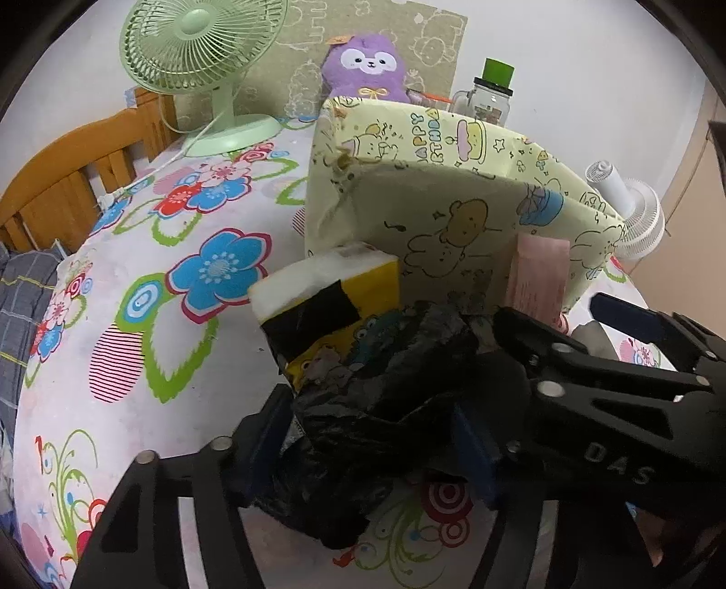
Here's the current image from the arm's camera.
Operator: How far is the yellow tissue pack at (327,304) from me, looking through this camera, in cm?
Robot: 9.1 centimeters
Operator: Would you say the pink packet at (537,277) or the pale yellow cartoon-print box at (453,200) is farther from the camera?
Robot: the pink packet
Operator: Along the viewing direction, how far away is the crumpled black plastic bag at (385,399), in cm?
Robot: 8.5 centimeters
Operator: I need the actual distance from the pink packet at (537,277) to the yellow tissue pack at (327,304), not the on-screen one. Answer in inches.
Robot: 4.1 inches
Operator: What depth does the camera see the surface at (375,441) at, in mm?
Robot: 84 millimeters
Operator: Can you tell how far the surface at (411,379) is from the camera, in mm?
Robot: 88 millimeters
